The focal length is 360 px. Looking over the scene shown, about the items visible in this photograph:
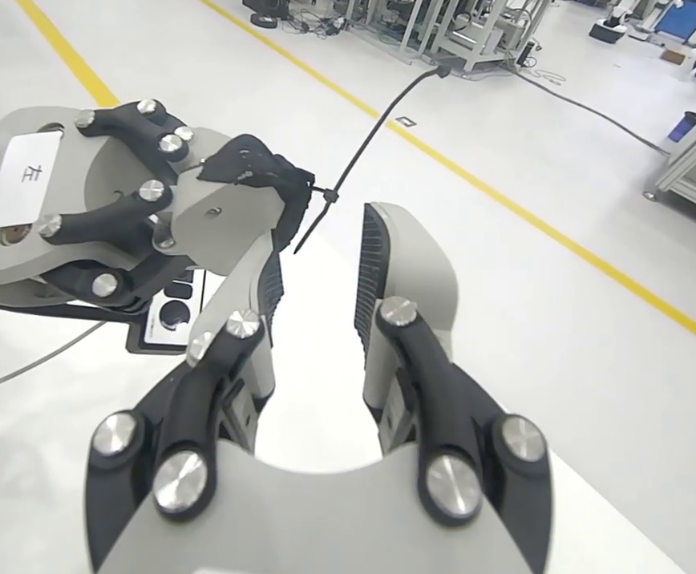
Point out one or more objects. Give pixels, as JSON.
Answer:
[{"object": "thin black zip tie", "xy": [360, 153]}]

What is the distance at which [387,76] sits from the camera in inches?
112.91

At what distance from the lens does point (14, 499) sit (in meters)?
0.271

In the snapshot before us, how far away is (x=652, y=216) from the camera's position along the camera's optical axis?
239.6cm

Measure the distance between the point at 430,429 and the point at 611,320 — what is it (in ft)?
6.604

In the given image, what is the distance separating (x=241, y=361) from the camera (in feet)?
0.267

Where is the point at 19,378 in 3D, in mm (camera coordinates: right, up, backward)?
(-291, -79, -310)

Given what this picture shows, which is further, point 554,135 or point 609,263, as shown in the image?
point 554,135

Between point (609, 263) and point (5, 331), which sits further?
point (609, 263)

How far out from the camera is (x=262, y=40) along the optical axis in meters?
2.681

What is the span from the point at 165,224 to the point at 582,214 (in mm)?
2602

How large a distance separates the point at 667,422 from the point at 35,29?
12.101 feet

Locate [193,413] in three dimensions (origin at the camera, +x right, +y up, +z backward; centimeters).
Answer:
(-3.0, -2.3, -7.0)

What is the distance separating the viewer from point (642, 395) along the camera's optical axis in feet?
4.986

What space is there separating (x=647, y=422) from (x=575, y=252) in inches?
33.46

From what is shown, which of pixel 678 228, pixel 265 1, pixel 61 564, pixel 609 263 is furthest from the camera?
pixel 265 1

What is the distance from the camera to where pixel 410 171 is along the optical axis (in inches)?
80.48

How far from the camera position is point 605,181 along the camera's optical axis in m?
2.554
